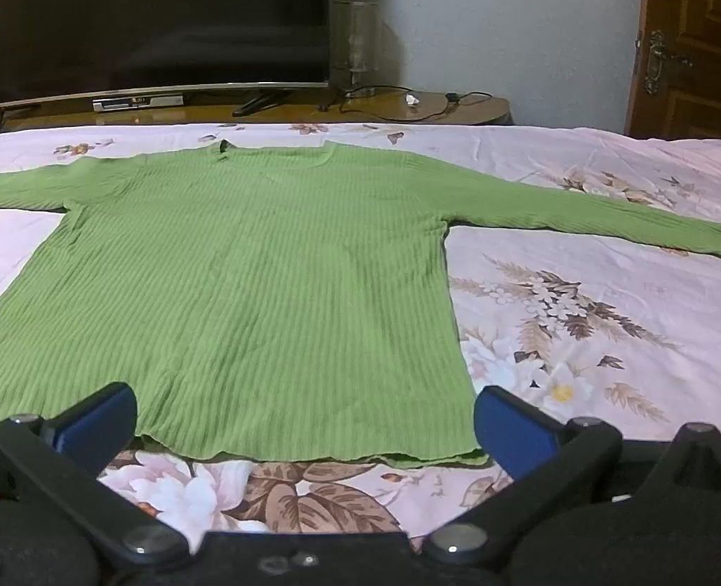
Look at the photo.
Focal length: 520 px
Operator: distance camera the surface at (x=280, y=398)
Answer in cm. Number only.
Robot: 32.2
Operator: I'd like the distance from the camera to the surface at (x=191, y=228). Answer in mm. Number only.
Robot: 512
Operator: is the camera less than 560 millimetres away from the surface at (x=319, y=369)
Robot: yes
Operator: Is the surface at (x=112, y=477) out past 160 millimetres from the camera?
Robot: yes
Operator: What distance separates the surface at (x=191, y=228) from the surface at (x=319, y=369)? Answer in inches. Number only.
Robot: 9.8
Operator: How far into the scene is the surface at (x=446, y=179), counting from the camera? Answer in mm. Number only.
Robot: 646
